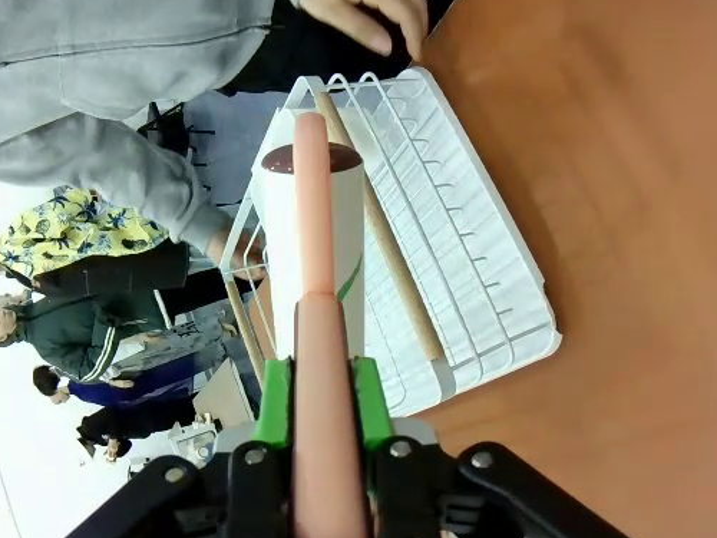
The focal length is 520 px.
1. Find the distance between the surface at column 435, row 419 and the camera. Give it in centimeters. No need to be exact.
62 centimeters
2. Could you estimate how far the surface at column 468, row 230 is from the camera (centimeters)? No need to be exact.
50 centimeters
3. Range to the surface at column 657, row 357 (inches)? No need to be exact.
14 inches
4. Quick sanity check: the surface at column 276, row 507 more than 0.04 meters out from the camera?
Yes
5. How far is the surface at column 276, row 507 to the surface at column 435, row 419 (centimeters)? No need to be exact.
56 centimeters
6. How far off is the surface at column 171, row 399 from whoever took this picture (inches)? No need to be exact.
161 inches
